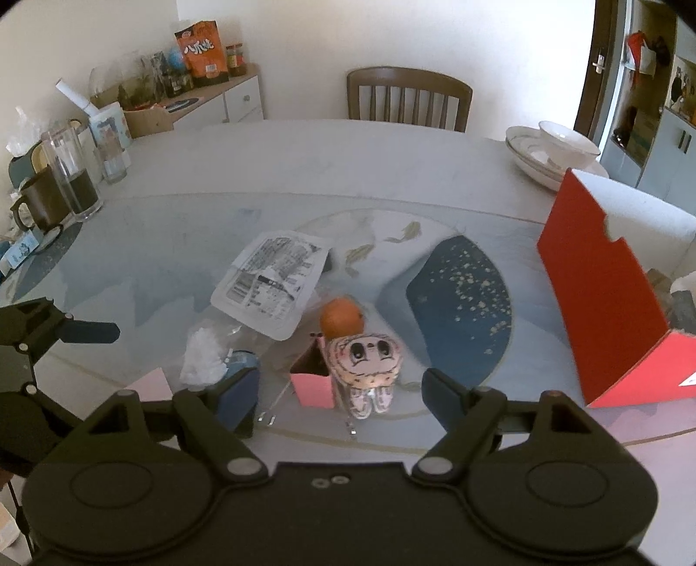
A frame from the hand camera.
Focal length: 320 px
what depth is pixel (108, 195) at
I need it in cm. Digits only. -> 45.9
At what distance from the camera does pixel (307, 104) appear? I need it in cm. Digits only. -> 113.0
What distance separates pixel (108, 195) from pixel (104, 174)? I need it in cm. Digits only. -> 9.3
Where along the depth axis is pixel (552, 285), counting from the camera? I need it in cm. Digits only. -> 28.7
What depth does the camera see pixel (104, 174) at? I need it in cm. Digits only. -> 49.5
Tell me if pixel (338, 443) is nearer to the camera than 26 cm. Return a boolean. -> True
